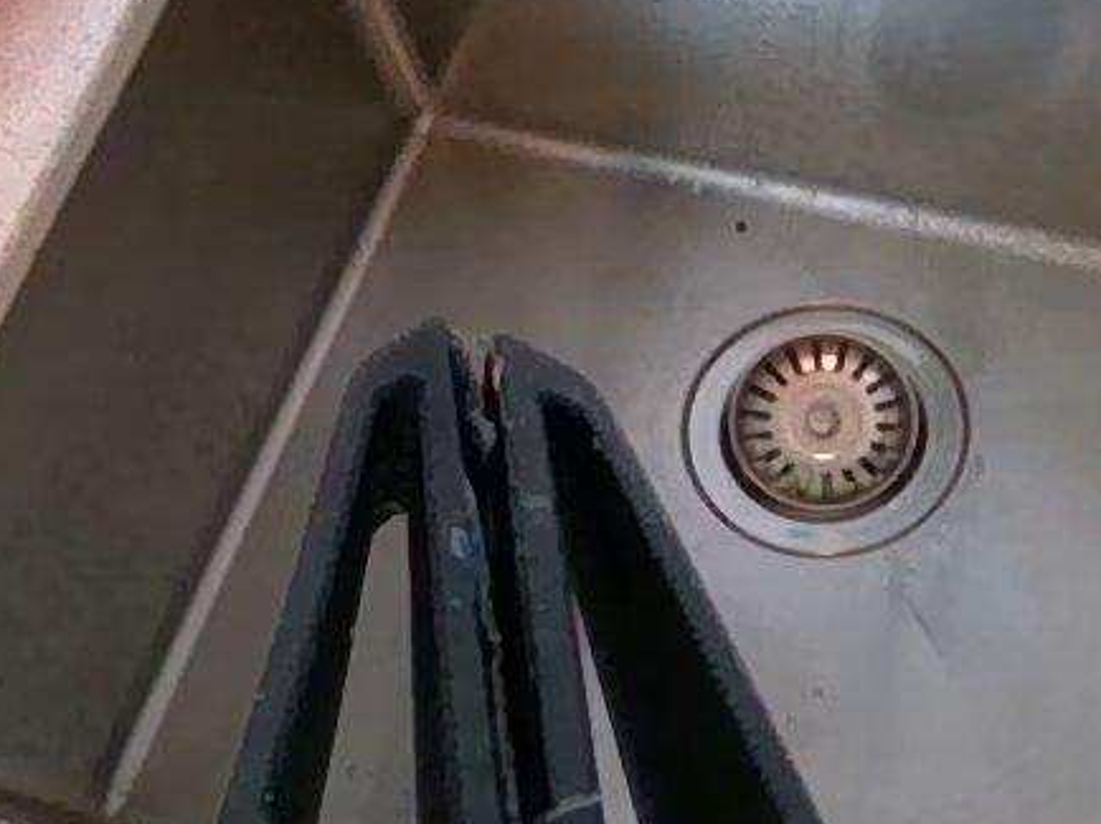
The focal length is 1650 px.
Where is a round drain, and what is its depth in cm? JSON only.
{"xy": [825, 419], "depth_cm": 67.5}
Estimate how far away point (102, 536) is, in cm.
66.2
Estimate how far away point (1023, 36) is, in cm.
57.8
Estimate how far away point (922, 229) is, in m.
0.691
